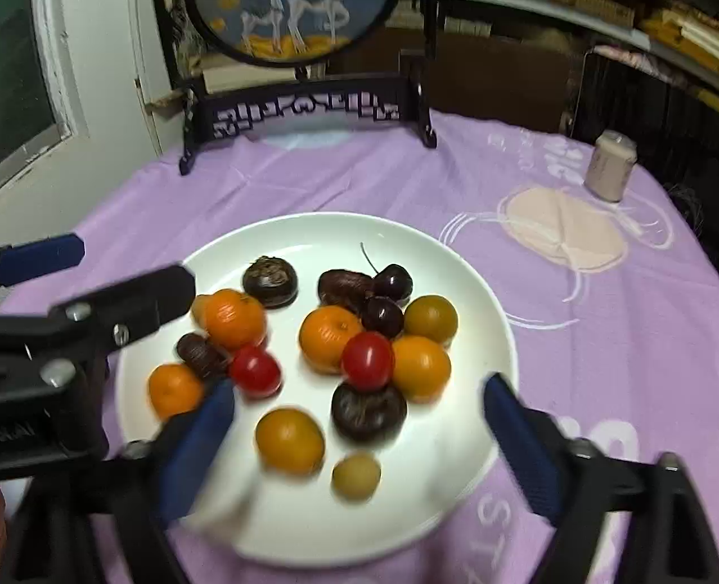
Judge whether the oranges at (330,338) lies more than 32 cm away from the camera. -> Nope.
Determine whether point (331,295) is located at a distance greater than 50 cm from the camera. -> Nope.
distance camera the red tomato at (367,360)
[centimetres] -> Approx. 17.5 cm.
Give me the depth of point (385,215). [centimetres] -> Approx. 34.3 cm.
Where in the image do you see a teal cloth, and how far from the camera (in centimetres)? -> Teal cloth not visible.
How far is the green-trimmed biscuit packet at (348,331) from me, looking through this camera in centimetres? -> Not in view.
